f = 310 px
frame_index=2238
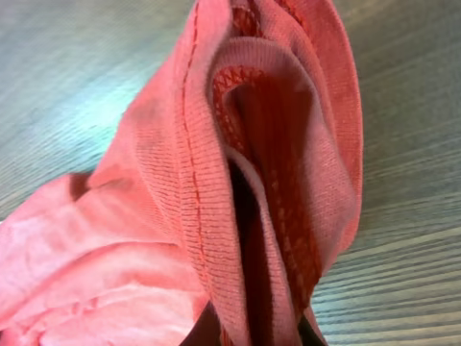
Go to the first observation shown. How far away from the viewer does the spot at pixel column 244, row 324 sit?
2.6 in.

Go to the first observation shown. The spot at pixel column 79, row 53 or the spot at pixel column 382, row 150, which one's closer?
The spot at pixel column 382, row 150.

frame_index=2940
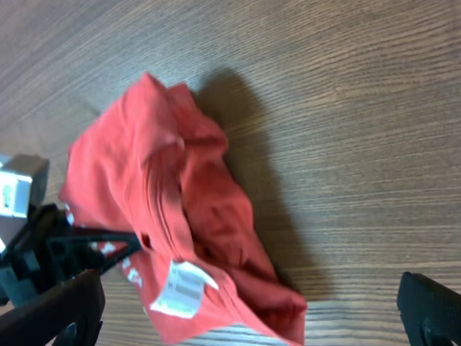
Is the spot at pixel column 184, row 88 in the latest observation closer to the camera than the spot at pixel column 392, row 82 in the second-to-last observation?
No.

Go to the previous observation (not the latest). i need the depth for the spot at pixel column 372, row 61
6.0 in.

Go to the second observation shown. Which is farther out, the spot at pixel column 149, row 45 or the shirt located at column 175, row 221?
The spot at pixel column 149, row 45.

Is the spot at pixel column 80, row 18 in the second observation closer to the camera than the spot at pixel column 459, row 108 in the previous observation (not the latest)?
No.

